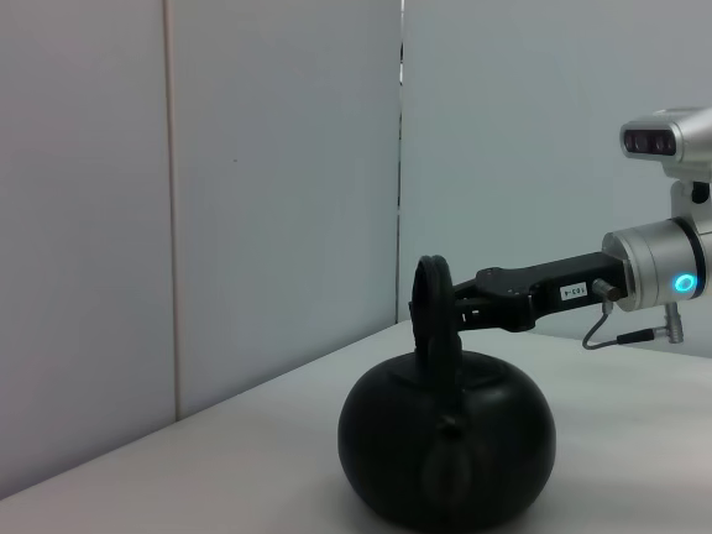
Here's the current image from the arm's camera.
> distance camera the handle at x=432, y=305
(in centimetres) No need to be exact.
The estimated depth of the handle at x=432, y=305 from the camera is 43 cm.
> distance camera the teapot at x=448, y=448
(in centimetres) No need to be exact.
The estimated depth of the teapot at x=448, y=448 from the camera is 41 cm.
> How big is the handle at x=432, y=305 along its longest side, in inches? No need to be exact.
The object referred to as the handle at x=432, y=305 is roughly 3 in long.
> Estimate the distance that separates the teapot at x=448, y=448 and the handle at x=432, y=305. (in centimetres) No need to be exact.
The handle at x=432, y=305 lies at a distance from the teapot at x=448, y=448 of about 8 cm.
